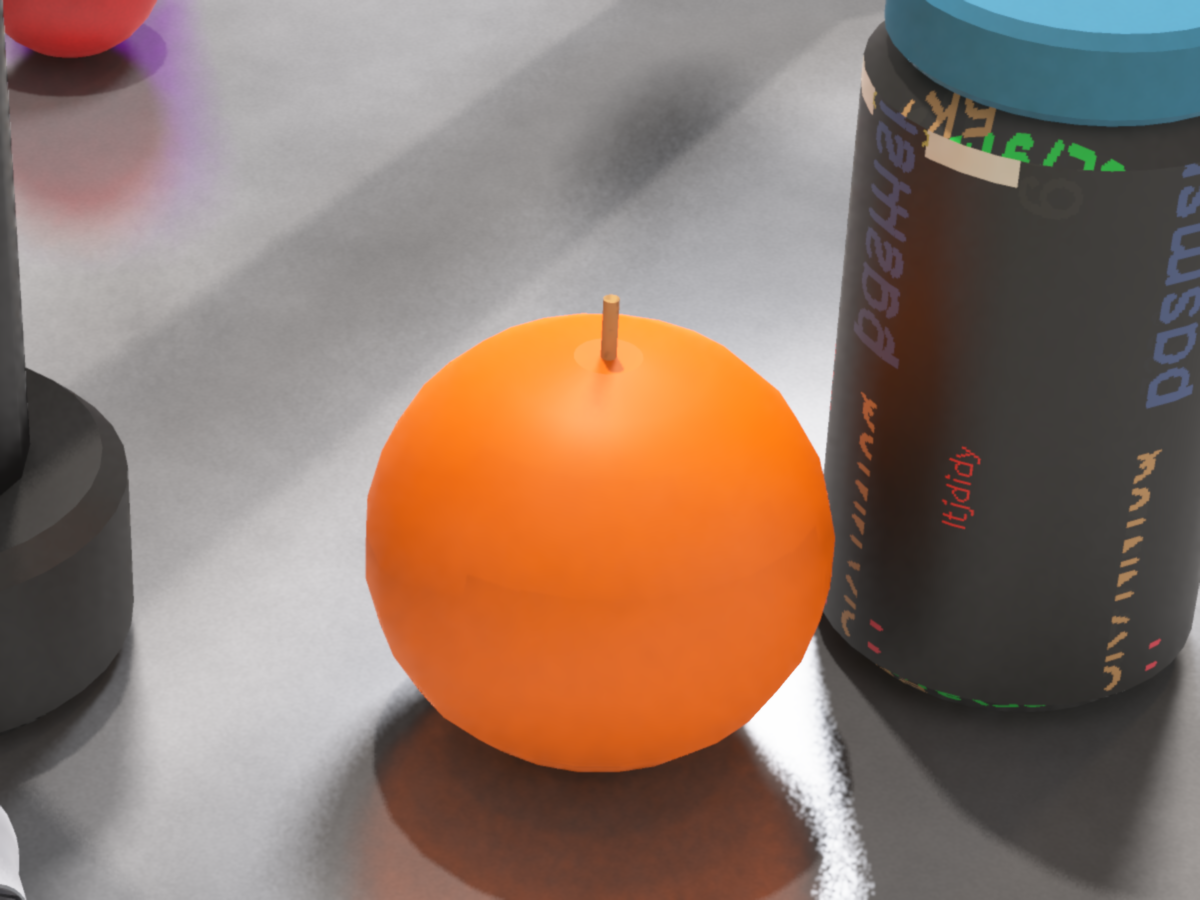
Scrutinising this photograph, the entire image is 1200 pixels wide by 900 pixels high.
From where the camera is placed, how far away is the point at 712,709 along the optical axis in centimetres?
49.4

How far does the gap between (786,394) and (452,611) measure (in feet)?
0.489

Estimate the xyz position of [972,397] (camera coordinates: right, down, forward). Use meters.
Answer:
(0.058, -0.008, 0.502)

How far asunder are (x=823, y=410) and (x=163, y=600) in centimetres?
13.6

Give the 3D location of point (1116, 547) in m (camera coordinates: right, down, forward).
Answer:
(0.082, 0.015, 0.516)

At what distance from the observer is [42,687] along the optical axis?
517 mm

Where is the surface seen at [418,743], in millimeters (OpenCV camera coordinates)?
(-29, 47, 525)

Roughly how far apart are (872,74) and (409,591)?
106 millimetres

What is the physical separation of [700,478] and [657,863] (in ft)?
0.206

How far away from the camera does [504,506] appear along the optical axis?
1.579 ft

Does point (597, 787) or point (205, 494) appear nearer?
point (597, 787)

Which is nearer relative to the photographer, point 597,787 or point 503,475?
point 503,475

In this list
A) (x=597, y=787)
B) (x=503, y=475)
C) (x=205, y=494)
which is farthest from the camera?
(x=205, y=494)

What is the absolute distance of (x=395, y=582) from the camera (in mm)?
495

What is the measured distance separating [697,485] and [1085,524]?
0.069 m

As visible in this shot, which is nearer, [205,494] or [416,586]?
[416,586]

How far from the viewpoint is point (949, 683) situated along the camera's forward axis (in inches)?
20.90

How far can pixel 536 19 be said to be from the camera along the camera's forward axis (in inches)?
29.69

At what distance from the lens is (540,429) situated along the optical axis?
48.5 cm

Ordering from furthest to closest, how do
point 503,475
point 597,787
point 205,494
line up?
point 205,494 > point 597,787 > point 503,475

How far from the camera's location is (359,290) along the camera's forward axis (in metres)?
0.646

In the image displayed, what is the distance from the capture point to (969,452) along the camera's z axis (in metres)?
0.507

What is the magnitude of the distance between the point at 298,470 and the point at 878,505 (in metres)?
0.120
